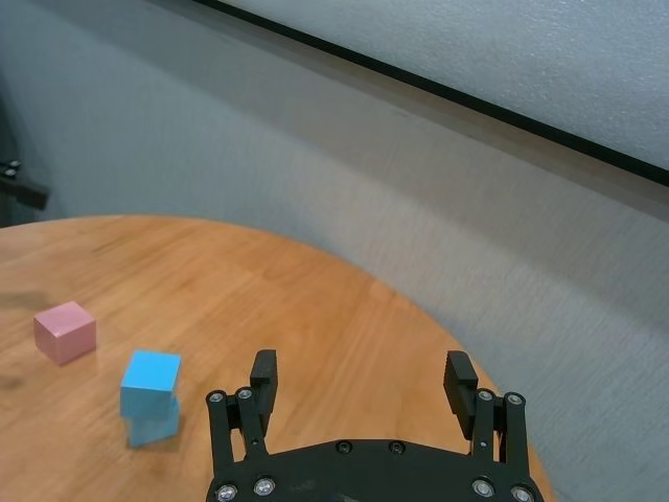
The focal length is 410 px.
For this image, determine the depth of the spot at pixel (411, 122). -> Roughly 0.466 metres.
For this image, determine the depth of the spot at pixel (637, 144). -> Roughly 0.338 metres.
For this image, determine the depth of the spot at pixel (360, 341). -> Roughly 0.434 metres.
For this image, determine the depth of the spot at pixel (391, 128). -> Roughly 0.482 metres.
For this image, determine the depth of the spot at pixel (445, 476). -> Roughly 0.106 metres.
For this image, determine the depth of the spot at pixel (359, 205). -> Roughly 0.536 metres.
